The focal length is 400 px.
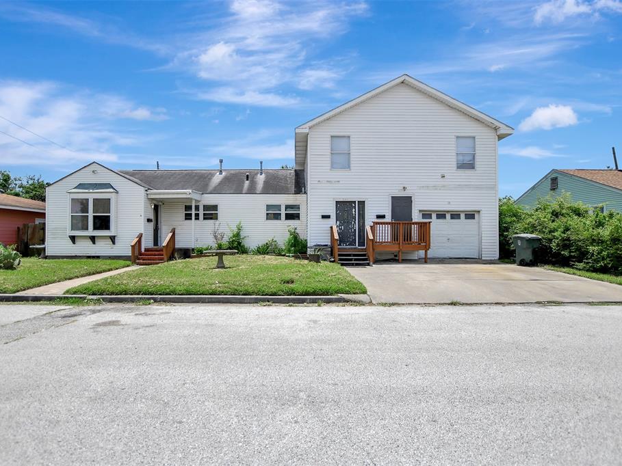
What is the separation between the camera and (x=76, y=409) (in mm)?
3223

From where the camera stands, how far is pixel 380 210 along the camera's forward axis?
56.5ft

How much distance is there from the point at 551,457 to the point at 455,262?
1416 centimetres

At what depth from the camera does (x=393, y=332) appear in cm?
593

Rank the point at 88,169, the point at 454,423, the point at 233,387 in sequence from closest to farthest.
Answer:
the point at 454,423
the point at 233,387
the point at 88,169

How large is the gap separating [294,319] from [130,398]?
353 centimetres

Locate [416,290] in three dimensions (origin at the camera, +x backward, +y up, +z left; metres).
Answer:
(-9.66, -1.37, -2.49)

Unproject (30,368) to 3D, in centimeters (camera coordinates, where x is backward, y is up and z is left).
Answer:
(-413, -143, 295)

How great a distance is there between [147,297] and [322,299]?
3.73 metres

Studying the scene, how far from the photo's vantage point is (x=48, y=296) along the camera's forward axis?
858cm

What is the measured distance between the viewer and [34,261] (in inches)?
608

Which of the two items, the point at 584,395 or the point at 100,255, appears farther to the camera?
the point at 100,255

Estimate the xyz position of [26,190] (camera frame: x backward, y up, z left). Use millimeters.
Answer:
(-43528, 4740, 31598)

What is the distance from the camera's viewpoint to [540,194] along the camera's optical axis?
1196 inches

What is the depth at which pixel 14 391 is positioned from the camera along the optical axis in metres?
3.55

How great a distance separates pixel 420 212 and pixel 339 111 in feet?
18.1

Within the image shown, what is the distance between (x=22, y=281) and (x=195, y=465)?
31.6 ft

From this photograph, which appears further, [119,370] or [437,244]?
[437,244]

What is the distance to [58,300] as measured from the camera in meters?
8.47

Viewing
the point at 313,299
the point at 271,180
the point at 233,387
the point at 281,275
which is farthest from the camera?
the point at 271,180

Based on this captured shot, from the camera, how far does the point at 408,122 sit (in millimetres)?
17347

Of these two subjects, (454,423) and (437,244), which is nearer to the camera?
(454,423)

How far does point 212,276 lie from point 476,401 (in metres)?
7.96
